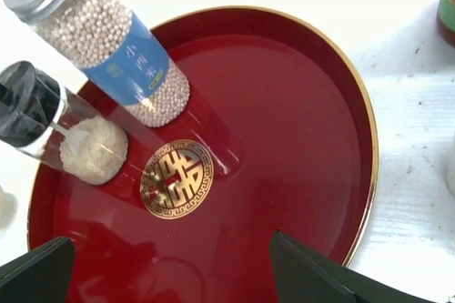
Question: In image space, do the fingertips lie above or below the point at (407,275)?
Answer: In the 2D image, the fingertips are above the point at (407,275).

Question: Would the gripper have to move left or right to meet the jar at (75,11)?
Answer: Should be left.

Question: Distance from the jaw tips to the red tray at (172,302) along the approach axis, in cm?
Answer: 2.9 centimeters or so.

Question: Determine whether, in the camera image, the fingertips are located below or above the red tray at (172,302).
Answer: In the camera image, the fingertips are above the red tray at (172,302).

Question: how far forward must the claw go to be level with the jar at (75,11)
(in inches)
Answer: 5.6 inches from the fingertips.

